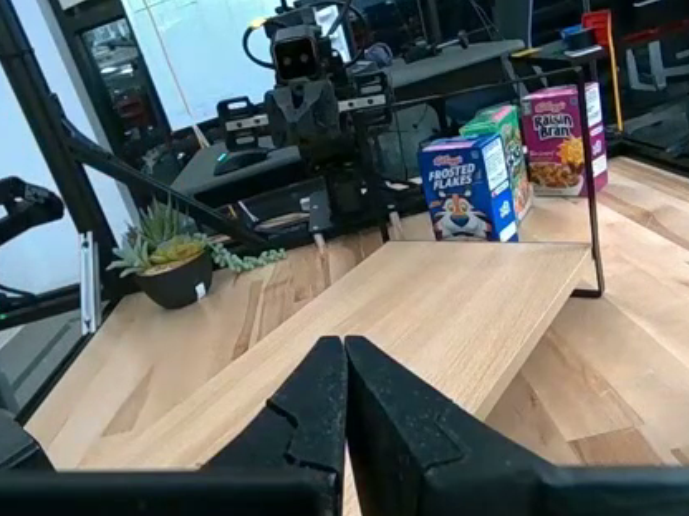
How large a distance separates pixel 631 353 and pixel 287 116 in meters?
0.358

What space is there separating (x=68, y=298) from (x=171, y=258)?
0.549ft

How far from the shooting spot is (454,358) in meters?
0.350

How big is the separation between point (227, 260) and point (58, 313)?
245 mm

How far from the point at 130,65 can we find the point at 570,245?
3.674 m

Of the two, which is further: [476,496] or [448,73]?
[448,73]

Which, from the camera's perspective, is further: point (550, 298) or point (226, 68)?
point (226, 68)

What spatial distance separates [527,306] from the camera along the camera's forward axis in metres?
0.383

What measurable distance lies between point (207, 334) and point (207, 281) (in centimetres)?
12.0

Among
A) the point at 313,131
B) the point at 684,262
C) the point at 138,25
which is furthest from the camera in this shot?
the point at 138,25

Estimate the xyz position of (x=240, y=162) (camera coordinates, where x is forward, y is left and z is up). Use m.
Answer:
(1.181, 0.231, 0.210)

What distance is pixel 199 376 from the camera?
1.652ft

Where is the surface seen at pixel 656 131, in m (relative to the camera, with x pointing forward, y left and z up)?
(3.252, -1.775, 0.725)

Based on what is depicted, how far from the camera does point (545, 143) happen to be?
609 millimetres

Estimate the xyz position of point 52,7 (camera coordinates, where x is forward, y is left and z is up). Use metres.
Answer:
(3.384, 1.921, 1.650)

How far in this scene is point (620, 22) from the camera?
2.315m

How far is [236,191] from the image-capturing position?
1.129 metres

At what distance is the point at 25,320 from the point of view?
0.701m

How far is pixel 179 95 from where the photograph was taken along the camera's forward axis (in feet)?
11.551

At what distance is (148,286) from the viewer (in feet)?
2.151

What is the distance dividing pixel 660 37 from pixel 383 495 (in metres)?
2.720

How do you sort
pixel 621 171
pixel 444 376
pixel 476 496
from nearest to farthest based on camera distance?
pixel 476 496, pixel 444 376, pixel 621 171

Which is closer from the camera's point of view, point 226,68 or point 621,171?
point 621,171
